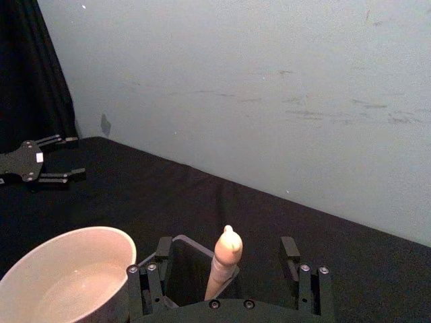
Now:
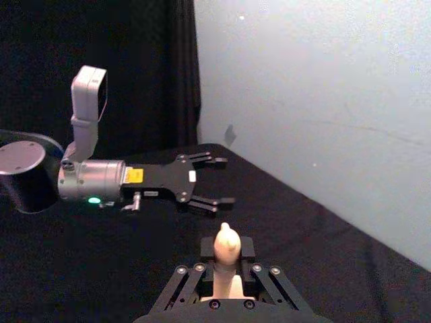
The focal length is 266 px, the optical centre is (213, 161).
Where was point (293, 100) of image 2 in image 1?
[146, 79]
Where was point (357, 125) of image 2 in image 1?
[194, 90]
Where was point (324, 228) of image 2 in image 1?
[188, 181]
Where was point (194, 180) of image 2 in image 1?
[41, 160]
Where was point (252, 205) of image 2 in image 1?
[127, 179]
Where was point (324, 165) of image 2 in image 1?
[182, 131]
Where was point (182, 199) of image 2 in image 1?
[29, 178]
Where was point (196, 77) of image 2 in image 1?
[59, 73]
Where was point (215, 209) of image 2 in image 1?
[65, 180]
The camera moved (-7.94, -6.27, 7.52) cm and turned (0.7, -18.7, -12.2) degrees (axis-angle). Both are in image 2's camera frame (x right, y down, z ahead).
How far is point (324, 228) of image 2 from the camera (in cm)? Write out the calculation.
In image 1: (188, 181)
Lens distortion: small
Without the rotation = (188, 181) rotated by (-0.7, 18.7, 12.2) degrees = (271, 188)
Disparity in x = 271 - 324 = -53 px
Pixels from centre = 271 - 213 = 58 px
Depth = (focal length · move right - pixels from centre · move ahead) / disparity = (266 · (-7.94) - 58 · 7.52) / (-53) = (-2112.04 - 436.16) / (-53) = -2548.2 / (-53) = 48.1 cm
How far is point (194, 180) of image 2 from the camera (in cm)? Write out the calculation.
In image 1: (41, 160)
Lens distortion: small
Without the rotation = (41, 160) rotated by (-0.7, 18.7, 12.2) degrees = (148, 140)
Disparity in x = 148 - 194 = -46 px
Pixels from centre = 148 - 213 = -65 px
Depth = (focal length · move right - pixels from centre · move ahead) / disparity = (266 · (-7.94) - (-65) · 7.52) / (-46) = (-2112.04 - (-488.8)) / (-46) = -1623.24 / (-46) = 35.3 cm
